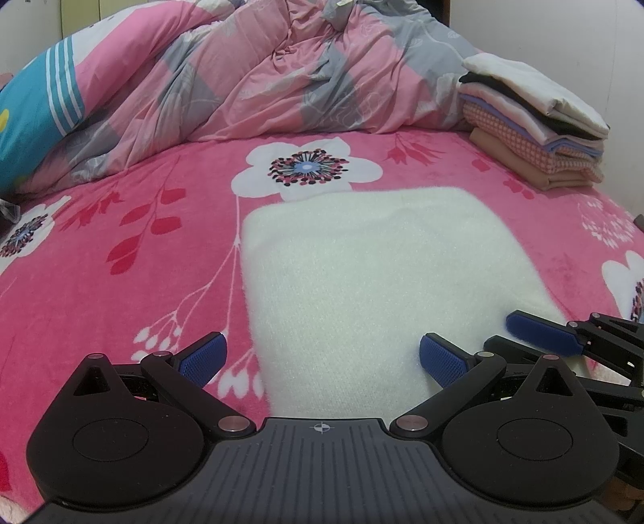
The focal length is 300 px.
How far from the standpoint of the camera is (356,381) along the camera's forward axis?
0.123 meters

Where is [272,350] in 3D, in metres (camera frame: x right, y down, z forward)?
(-0.027, 0.044, 0.149)

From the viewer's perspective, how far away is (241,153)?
1.637ft

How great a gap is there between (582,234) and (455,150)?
0.298 m

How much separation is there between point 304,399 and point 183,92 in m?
0.594

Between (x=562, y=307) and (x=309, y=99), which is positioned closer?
(x=562, y=307)

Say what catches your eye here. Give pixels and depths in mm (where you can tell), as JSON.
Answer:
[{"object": "fluffy cream-white garment", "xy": [362, 274], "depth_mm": 179}, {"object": "bright pink floral blanket", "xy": [121, 210], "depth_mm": 381}, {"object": "rumpled pink-and-grey duvet", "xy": [282, 73]}]

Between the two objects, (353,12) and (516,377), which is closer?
(516,377)

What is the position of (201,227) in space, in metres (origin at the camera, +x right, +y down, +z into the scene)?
(-0.147, -0.045, 0.335)

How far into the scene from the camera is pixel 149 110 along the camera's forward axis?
46.2cm

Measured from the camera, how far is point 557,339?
140 millimetres

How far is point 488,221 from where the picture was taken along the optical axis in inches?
8.99

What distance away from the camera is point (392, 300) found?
6.45 inches

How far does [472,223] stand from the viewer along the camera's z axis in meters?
0.227

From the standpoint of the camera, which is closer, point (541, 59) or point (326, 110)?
point (326, 110)

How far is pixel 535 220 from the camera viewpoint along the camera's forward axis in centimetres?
33.5

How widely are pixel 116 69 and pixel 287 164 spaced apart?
0.442 metres

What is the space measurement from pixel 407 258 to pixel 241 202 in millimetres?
259
